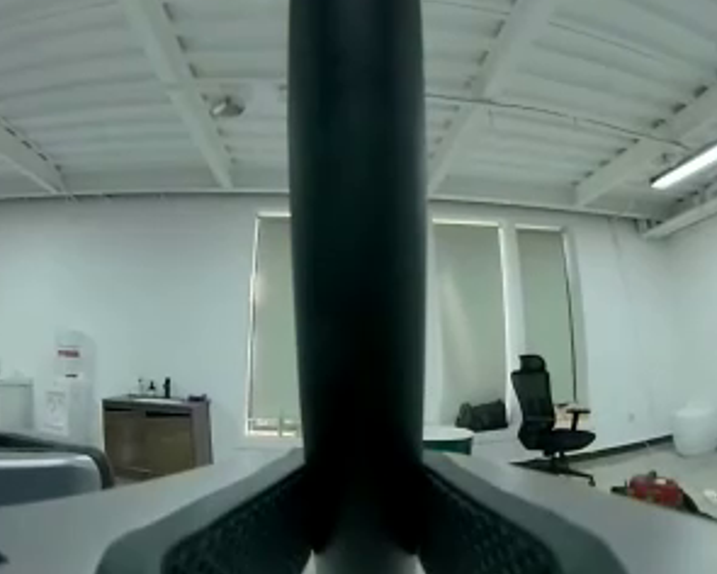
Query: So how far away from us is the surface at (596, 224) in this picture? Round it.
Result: About 395 cm from the camera.
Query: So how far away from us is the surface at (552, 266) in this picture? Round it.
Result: About 394 cm from the camera.
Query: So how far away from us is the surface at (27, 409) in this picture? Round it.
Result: About 289 cm from the camera.
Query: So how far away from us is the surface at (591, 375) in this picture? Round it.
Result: About 359 cm from the camera.
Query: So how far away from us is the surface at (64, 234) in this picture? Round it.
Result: About 329 cm from the camera.
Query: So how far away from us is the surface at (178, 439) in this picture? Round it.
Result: About 270 cm from the camera.
